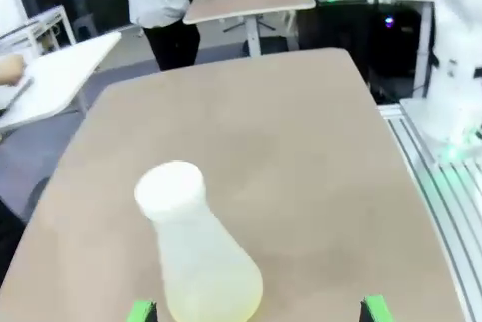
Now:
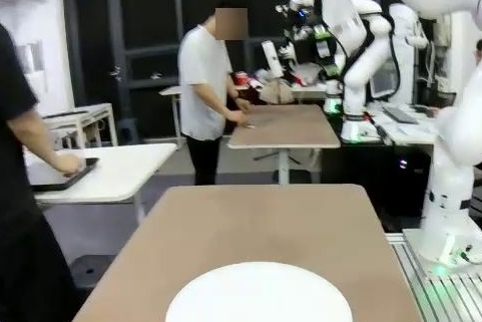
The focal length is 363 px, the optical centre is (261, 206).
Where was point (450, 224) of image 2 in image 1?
[462, 96]
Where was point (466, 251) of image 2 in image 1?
[481, 129]
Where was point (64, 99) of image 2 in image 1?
[15, 15]
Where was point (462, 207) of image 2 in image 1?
[476, 75]
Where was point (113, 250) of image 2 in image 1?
hidden
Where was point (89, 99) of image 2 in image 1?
[41, 7]
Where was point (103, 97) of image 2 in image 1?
[56, 1]
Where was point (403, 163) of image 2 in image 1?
[388, 21]
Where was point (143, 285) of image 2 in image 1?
[73, 228]
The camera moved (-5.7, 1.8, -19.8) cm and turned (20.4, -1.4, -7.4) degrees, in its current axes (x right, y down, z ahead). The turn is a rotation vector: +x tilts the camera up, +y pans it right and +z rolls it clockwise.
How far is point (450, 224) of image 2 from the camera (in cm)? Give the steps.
In image 1: (462, 96)
Lens distortion: too large to triangulate
Depth by eye ≈ 83.2 cm
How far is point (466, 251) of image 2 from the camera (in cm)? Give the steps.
In image 1: (481, 129)
Lens distortion: too large to triangulate
Depth by eye ≈ 84.4 cm
